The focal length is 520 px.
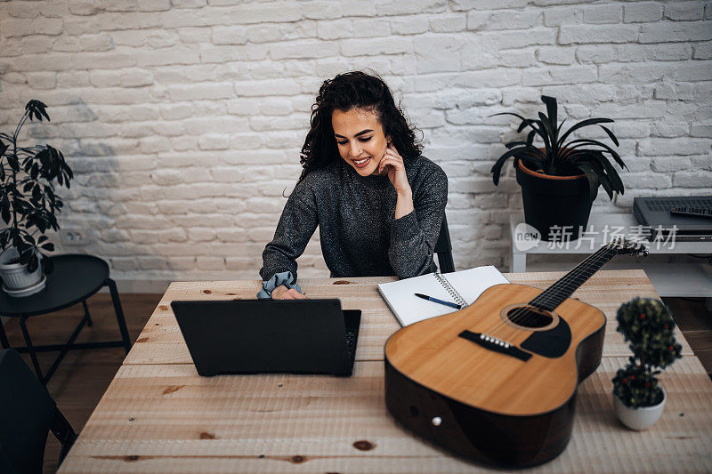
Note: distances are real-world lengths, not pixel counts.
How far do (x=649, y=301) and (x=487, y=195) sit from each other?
5.17 feet

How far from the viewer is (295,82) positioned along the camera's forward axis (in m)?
2.29

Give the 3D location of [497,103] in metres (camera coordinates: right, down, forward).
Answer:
(0.61, -0.57, 2.23)

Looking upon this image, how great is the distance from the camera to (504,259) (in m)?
2.58

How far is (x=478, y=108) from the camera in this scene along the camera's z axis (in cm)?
225

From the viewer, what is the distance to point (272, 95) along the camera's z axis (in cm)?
232

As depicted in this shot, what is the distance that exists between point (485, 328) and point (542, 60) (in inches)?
58.2

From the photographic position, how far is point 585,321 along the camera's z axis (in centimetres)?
107

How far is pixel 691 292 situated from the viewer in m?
2.13

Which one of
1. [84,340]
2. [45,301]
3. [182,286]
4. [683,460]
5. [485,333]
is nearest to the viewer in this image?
[683,460]

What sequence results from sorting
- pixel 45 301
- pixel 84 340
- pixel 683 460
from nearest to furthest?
1. pixel 683 460
2. pixel 45 301
3. pixel 84 340

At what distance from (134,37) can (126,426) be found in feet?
5.98

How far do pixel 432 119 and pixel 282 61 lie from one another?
698 mm

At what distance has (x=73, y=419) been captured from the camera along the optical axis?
1995 millimetres

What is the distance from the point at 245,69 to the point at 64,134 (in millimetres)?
959

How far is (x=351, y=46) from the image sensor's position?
219 centimetres

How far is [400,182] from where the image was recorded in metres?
1.55

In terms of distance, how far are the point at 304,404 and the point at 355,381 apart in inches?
4.7

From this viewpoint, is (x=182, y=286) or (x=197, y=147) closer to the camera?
(x=182, y=286)

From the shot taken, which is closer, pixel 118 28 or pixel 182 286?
pixel 182 286

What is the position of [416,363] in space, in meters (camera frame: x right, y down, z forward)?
(0.11, 0.24, 0.99)

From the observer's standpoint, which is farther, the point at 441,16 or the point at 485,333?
the point at 441,16

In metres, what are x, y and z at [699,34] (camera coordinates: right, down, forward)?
(1.35, -0.80, 2.04)
